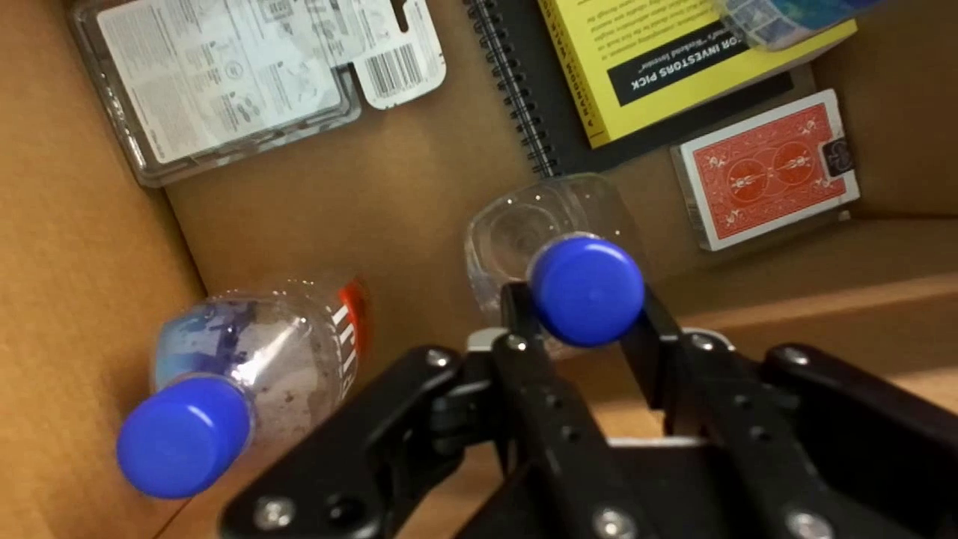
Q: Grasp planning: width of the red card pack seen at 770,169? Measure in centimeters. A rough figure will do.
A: 7 cm
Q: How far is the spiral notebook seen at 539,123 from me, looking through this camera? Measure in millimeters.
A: 311 mm
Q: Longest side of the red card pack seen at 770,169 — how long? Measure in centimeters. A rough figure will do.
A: 9 cm
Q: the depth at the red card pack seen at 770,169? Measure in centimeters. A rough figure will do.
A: 31 cm
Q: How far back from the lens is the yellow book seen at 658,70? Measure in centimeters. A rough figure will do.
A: 28 cm
